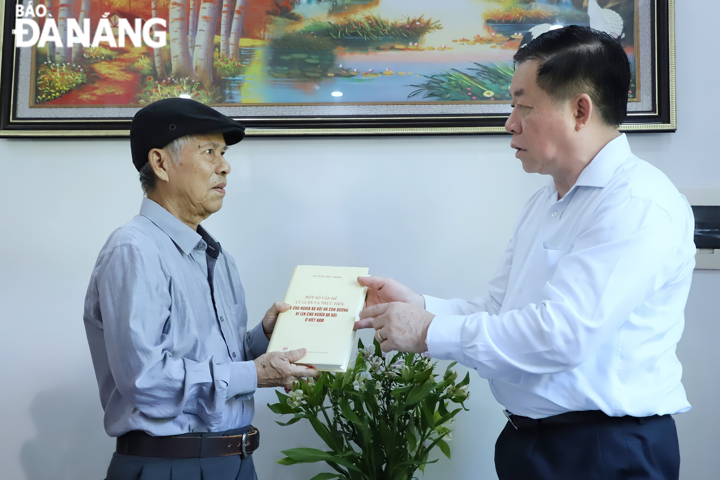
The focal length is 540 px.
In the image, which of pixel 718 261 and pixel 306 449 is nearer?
pixel 306 449

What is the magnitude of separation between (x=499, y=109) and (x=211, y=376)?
1.44 m

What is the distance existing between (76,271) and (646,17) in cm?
239

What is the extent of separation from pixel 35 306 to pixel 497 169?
6.20 feet

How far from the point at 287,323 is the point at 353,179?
839 millimetres

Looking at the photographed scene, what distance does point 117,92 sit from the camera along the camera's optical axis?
2.14m

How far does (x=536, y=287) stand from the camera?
4.05 feet

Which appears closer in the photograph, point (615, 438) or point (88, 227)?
point (615, 438)

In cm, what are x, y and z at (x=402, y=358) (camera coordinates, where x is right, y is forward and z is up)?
(14, 184, -40)

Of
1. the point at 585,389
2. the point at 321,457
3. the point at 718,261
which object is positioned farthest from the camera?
the point at 718,261

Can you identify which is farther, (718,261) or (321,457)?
(718,261)

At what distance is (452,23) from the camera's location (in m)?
2.06

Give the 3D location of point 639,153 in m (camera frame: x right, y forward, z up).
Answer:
(1.05, 2.03, 0.33)

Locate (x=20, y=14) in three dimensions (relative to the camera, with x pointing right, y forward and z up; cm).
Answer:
(-136, 216, 90)

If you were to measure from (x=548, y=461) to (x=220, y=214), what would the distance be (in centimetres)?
145

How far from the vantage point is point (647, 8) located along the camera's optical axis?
2010 mm

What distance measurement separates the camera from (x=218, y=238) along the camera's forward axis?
209cm

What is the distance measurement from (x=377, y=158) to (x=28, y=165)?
4.60 ft

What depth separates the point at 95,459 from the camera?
209 cm

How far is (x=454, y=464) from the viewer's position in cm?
201

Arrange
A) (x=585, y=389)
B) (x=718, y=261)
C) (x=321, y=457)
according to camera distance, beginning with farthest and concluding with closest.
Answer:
1. (x=718, y=261)
2. (x=321, y=457)
3. (x=585, y=389)

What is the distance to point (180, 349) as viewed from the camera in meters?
1.24

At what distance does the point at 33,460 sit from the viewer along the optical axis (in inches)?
82.7
